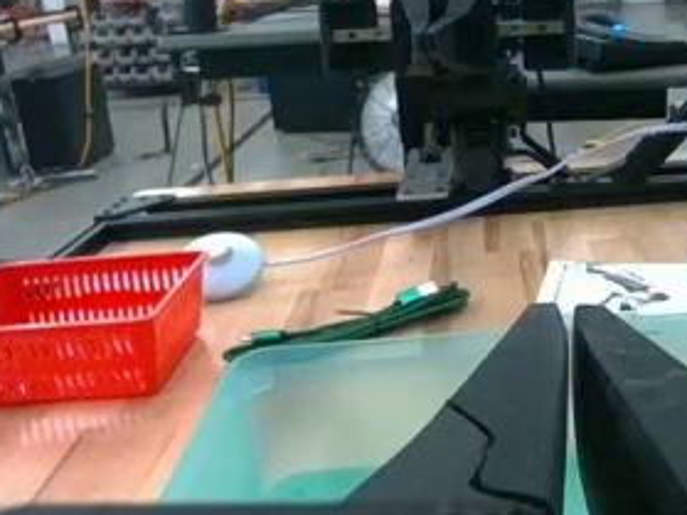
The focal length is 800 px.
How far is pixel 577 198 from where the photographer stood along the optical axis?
57.5cm

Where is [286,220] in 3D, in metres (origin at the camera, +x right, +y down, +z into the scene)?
(-0.040, -0.029, 0.629)

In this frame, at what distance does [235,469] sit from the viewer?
1.179ft

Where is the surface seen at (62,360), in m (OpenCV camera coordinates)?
(-0.139, 0.051, 0.442)

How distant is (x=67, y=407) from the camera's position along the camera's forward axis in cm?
42.7

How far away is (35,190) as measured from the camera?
322.9 cm

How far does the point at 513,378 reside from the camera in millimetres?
79

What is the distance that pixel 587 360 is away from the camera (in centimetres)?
8.6

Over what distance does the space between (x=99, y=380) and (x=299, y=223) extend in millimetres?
221

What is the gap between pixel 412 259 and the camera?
1.657 feet

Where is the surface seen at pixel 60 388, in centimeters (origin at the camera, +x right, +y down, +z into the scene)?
(-14.2, 6.6, 44.9)

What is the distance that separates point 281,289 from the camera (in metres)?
0.500

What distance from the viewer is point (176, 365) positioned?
0.454 m

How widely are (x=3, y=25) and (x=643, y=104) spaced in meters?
3.530

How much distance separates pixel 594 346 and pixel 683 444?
23mm
